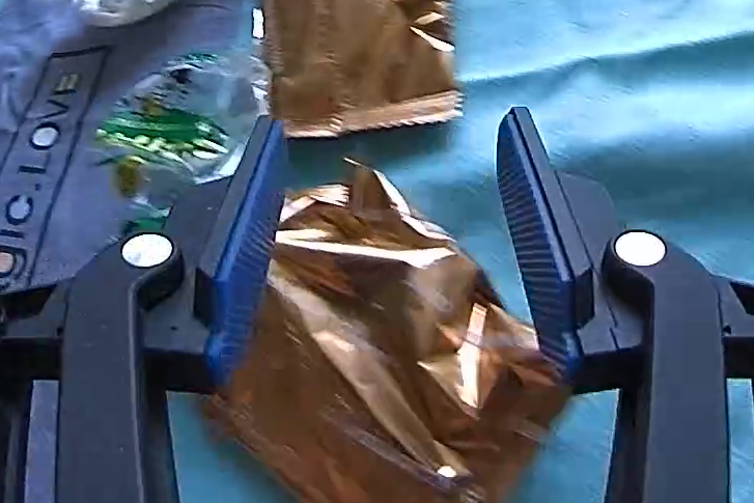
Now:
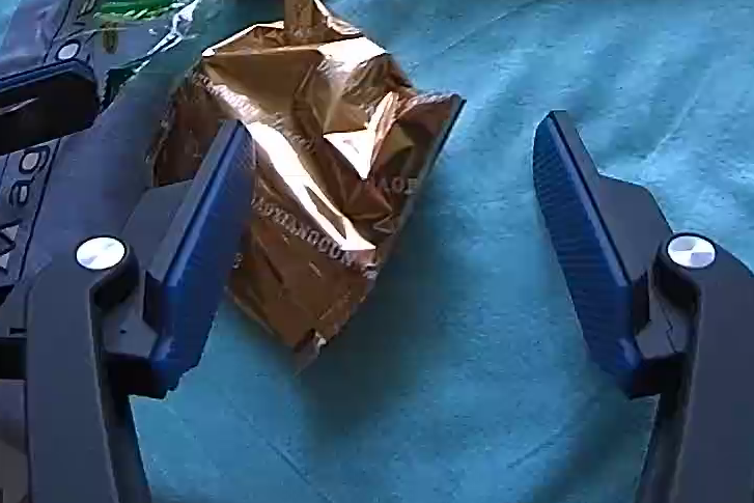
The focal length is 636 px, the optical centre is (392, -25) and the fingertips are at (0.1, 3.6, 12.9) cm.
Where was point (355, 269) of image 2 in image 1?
[451, 494]
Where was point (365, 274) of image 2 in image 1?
[465, 502]
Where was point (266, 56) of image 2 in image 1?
[341, 256]
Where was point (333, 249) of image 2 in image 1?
[423, 472]
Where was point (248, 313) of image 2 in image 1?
out of view
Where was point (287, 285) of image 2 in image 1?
[369, 496]
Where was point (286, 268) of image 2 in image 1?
[367, 478]
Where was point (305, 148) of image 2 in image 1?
[391, 366]
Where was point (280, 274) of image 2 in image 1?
[359, 483]
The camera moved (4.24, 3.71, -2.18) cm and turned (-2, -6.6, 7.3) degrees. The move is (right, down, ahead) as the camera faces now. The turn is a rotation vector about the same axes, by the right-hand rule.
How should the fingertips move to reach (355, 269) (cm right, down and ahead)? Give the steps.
Same point in image 1: (451, 494)
Lens distortion: too large to triangulate
Depth by eye ≈ 11.3 cm
Right of the camera ≈ -0.7 cm
Down from the camera ≈ 5.6 cm
From the fingertips = (right, down, depth) − fingertips = (-0.7, 5.6, 11.3) − (0.1, 3.6, 12.9) = (-0.8, 2.0, -1.6) cm
Would closing now pinch that exact spot? maybe
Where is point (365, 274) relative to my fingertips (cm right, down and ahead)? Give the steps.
Same point in image 1: (465, 502)
Lens distortion: too large to triangulate
Depth by eye ≈ 11.2 cm
Right of the camera ≈ -0.5 cm
Down from the camera ≈ 5.7 cm
From the fingertips = (right, down, depth) − fingertips = (-0.5, 5.7, 11.2) − (0.1, 3.6, 12.9) = (-0.6, 2.1, -1.7) cm
Would closing now pinch that exact spot? maybe
